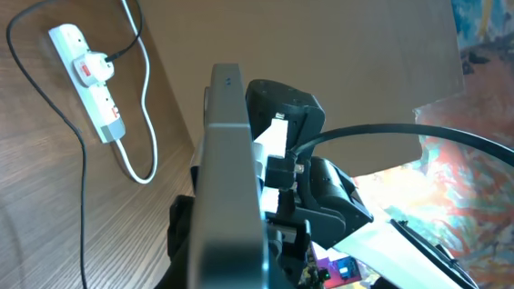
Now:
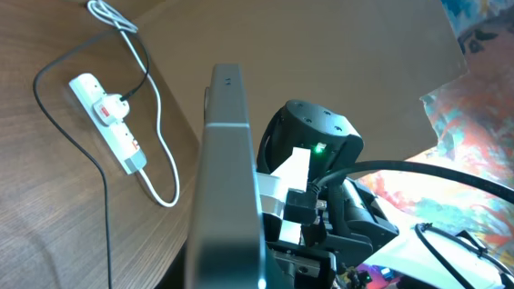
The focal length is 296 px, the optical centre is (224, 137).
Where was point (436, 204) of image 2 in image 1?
[402, 214]
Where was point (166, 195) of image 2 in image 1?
[141, 171]
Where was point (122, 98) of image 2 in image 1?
[107, 59]
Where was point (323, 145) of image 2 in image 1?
moved
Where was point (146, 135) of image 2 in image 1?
[128, 105]
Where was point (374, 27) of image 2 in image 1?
[382, 30]
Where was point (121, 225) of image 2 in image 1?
[87, 197]
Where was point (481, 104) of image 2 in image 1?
[461, 125]
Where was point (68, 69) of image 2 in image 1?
[50, 16]
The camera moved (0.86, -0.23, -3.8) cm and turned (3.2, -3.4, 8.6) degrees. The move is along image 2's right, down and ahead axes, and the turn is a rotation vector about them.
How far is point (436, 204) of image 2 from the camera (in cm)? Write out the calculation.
Same point in image 1: (402, 214)
Lens distortion: small
With the camera's turn undone = (402, 214) rotated by (-3.2, 3.4, -8.6) degrees = (441, 205)
Shift in x = 441 - 436 = 5 px, too small to triangulate
Estimated depth ≈ 240.2 cm
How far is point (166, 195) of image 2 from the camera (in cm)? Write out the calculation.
Same point in image 1: (141, 171)
Lens distortion: small
With the camera's turn undone = (141, 171) rotated by (-3.2, 3.4, -8.6) degrees = (166, 198)
Shift in y = 198 - 195 = 3 px, too small to triangulate
Estimated depth ≈ 64.6 cm
